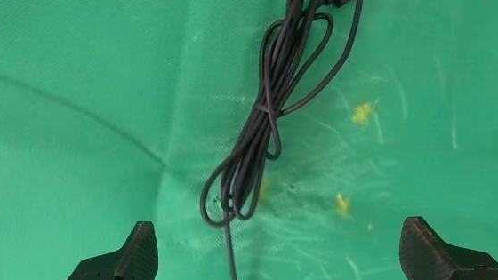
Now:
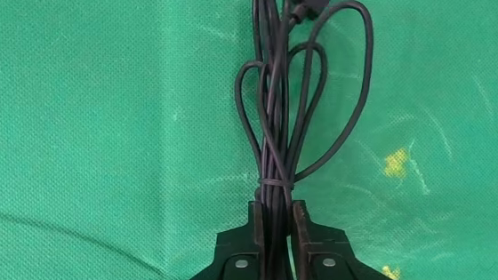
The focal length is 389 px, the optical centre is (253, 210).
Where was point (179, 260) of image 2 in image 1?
[178, 156]
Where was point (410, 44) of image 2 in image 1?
[391, 18]
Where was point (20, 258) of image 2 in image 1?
[50, 129]
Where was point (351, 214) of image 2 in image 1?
[320, 147]
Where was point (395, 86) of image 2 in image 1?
[373, 50]
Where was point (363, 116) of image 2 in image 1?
[343, 69]
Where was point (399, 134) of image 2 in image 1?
[369, 90]
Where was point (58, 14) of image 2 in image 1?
out of view
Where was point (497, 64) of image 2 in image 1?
[455, 49]
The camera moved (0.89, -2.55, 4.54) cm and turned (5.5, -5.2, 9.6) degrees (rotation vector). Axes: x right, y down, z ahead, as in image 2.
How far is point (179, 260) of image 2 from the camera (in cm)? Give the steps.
Match in image 1: (178, 156)
Lens distortion: small
With the camera's turn undone = (178, 156) rotated by (-5.5, 5.2, -9.6) degrees = (210, 204)
Parallax in y = 204 − 260 = -56 px
Pixels from centre = 204 − 210 = -6 px
Depth = (focal length × move down − pixels from centre × move ahead) ÷ parallax = (389 × (-2.55) − (-6) × 4.54) ÷ (-56) = (-991.95 − (-27.24)) ÷ (-56) = -964.71 ÷ (-56) = 17.2 cm
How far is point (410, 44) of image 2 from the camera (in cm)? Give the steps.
Match in image 1: (391, 18)
Lens distortion: small
With the camera's turn undone = (391, 18) rotated by (-5.5, 5.2, -9.6) degrees = (394, 34)
Parallax in x = 394 − 410 = -16 px
Pixels from centre = 394 − 253 = 141 px
Depth = (focal length × move right − pixels from centre × move ahead) ÷ parallax = (389 × 0.89 − 141 × 4.54) ÷ (-16) = (346.21 − 640.14) ÷ (-16) = -293.93 ÷ (-16) = 18.4 cm
